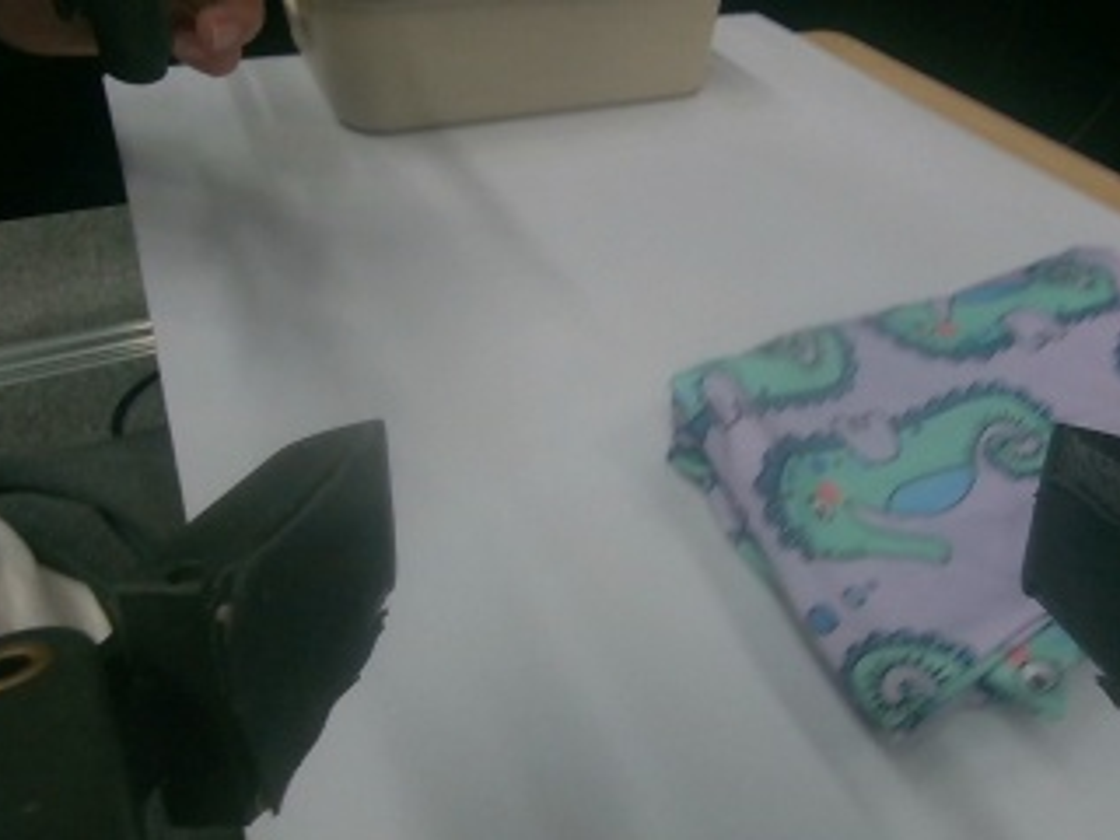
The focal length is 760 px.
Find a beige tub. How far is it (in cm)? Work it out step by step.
Pixel: (505, 54)
Endpoints: (309, 66), (708, 66)
Size in pixels = 708 − 309 = 399 px
Actual size ≈ 24.9 cm
Distance from the camera = focal length × actual size / size in pixels = 760 × 24.9 / 399 = 47.4 cm
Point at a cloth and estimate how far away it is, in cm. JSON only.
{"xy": [974, 456], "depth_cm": 25.6}
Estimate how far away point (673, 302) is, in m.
0.346
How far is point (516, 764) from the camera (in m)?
0.195
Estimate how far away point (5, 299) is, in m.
1.279
